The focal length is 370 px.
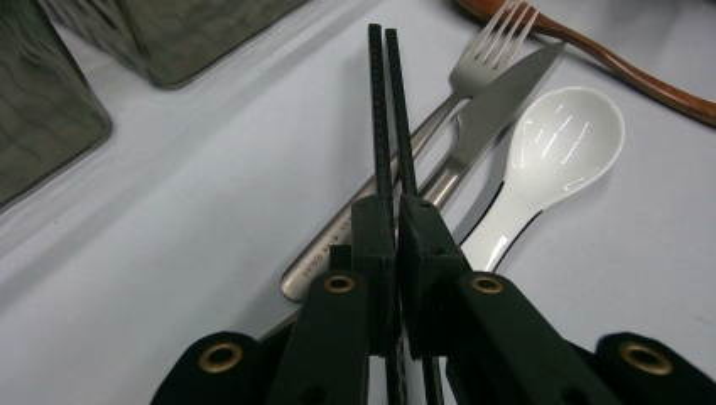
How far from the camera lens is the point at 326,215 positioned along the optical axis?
0.143 m

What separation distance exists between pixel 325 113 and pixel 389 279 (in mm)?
110

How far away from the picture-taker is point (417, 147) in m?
0.163

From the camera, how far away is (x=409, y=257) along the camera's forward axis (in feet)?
0.283

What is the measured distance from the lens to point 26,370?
0.106 m

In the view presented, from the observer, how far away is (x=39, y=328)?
0.367ft

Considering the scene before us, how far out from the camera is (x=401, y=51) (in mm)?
200

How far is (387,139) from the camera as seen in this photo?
0.482 feet

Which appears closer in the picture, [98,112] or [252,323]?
[252,323]

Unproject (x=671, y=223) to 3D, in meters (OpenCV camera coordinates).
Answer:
(0.139, 0.009, 0.162)

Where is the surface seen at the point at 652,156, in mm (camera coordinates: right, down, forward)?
(147, -23, 182)

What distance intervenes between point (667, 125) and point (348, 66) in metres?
0.173

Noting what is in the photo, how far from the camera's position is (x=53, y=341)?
11.0 cm

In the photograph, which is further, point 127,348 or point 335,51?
point 335,51

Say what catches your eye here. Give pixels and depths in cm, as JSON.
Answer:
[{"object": "knife", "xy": [497, 102], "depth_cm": 18.2}, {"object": "white ceramic spoon", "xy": [563, 142], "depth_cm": 16.0}, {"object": "steel fork", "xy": [485, 58], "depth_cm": 20.0}]

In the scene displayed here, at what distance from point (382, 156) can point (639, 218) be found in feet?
0.394

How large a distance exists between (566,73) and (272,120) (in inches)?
6.59

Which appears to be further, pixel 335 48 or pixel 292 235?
pixel 335 48
